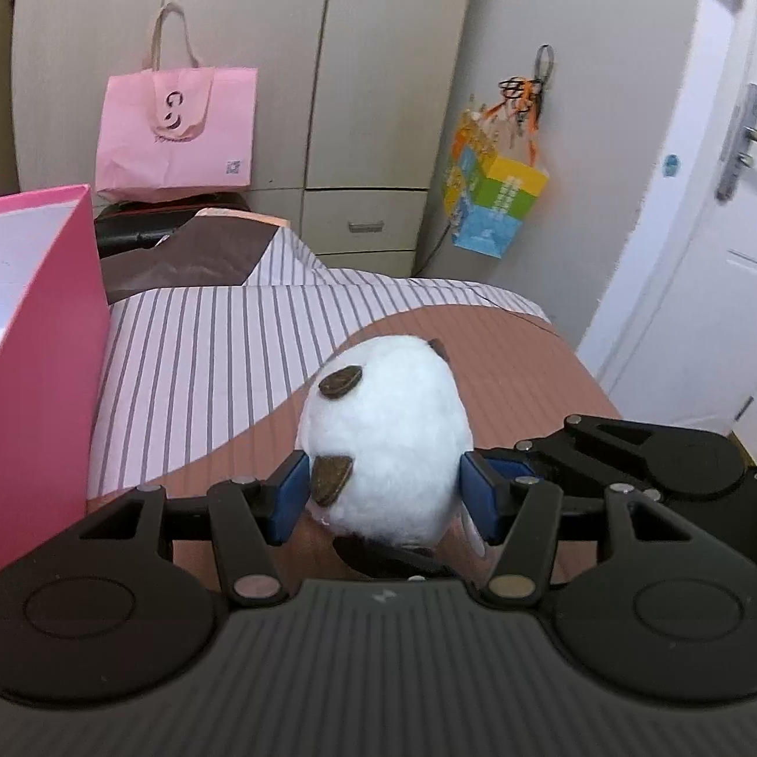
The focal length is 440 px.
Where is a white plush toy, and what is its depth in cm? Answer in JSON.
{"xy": [388, 448], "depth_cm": 14.4}
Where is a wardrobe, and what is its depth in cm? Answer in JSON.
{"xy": [377, 93], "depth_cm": 89.8}
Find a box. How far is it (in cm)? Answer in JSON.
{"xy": [27, 372], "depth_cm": 13.0}
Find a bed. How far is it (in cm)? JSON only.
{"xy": [202, 361], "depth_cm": 27.9}
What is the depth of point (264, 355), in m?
0.30
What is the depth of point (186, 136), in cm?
69.6
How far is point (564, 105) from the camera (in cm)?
63.1
